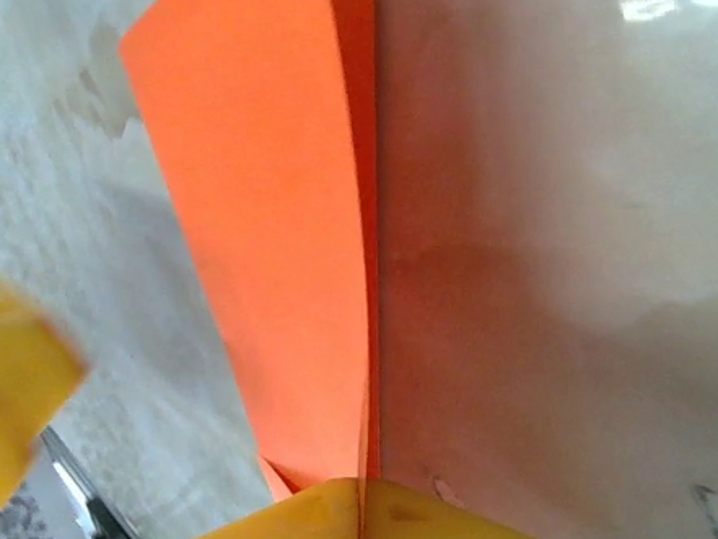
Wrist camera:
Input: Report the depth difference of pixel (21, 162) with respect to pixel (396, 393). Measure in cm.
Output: 16.1
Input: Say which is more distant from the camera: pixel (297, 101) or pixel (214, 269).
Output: pixel (214, 269)
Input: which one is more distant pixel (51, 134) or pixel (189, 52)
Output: pixel (51, 134)
